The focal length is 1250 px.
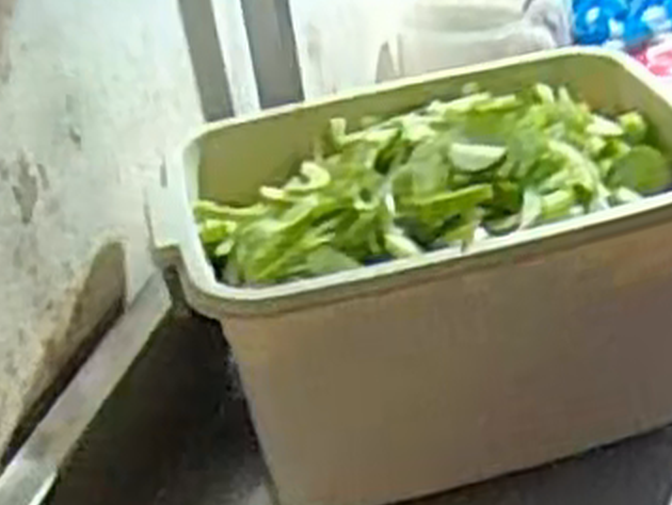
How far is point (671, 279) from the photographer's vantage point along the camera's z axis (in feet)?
2.276

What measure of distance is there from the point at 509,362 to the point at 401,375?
0.063 m

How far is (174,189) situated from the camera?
0.786 meters

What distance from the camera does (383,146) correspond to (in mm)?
764

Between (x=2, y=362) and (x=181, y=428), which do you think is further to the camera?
(x=181, y=428)

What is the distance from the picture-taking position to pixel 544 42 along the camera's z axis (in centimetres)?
132.1

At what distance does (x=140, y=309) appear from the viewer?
0.793 m

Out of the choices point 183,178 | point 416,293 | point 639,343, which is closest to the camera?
point 416,293

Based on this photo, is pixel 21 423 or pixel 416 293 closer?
pixel 416 293

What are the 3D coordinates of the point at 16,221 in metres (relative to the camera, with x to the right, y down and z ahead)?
(-0.174, -0.017, 0.701)

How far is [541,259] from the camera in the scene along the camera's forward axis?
0.657m

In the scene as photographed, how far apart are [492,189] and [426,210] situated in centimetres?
4.0

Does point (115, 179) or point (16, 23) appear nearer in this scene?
point (16, 23)

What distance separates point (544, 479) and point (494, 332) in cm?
13.1

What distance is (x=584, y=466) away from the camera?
0.767 m

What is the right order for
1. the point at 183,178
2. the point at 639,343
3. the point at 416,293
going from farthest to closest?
the point at 183,178, the point at 639,343, the point at 416,293

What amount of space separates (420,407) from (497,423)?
53 millimetres

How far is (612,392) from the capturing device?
737 mm

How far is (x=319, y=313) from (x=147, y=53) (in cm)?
28.4

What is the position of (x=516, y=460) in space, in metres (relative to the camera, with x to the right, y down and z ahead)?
(0.110, 0.126, 0.750)

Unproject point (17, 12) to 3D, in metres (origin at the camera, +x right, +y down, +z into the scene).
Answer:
(-0.172, -0.131, 0.700)

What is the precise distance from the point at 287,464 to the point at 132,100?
0.265 m

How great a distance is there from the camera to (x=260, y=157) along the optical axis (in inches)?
32.54
